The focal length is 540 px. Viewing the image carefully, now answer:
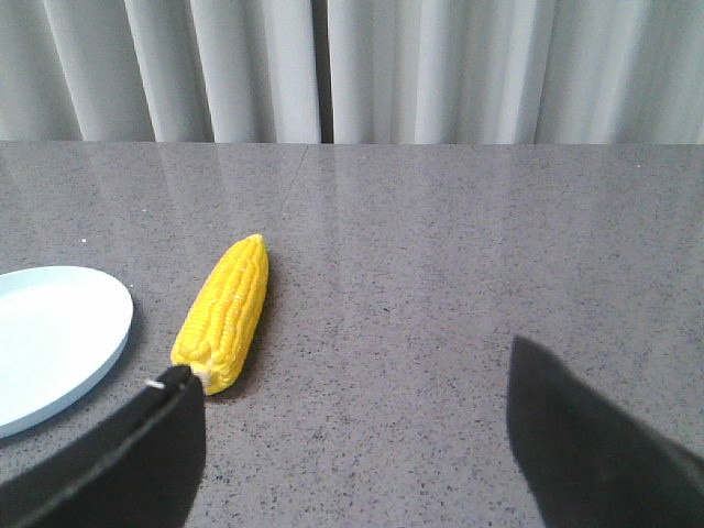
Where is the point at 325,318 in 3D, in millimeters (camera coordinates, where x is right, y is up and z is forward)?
(-19, -55, 443)

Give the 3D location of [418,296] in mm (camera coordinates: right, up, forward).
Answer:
(60, -39, 462)

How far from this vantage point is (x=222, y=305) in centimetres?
38.7

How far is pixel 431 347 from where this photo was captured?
0.411 meters

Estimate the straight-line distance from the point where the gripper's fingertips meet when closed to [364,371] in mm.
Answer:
282

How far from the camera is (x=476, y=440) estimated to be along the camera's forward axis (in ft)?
1.119

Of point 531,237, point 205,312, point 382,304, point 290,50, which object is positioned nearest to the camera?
point 205,312

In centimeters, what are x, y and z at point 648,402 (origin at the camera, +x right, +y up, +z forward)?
(19.9, -10.0, 36.2)

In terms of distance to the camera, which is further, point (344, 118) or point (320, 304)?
point (344, 118)

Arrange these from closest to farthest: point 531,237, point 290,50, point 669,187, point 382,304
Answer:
point 382,304 → point 531,237 → point 669,187 → point 290,50

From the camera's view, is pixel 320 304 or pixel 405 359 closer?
pixel 405 359

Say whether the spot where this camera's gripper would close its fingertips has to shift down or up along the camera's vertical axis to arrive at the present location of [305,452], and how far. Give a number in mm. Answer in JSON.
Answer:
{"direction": "down", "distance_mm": 93}

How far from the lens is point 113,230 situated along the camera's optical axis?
1.878 ft

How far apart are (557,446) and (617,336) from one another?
36.4 cm

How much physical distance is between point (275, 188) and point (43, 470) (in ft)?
1.898

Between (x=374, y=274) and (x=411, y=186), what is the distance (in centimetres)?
18.2

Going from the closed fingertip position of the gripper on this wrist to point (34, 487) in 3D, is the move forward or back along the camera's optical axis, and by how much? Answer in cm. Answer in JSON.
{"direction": "back", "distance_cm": 4.5}

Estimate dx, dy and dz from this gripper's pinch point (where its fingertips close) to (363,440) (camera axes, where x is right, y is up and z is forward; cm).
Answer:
(0.7, -8.7, 22.6)

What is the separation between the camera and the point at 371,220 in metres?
0.574

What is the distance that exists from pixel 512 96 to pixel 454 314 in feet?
1.236

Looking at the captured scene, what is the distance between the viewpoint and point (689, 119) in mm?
702

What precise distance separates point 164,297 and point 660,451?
0.447 meters

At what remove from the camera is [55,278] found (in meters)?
0.479

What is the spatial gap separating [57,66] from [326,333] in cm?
59.5

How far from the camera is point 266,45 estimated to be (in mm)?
708

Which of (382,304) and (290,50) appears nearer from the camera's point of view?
(382,304)

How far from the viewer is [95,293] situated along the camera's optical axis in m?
0.460
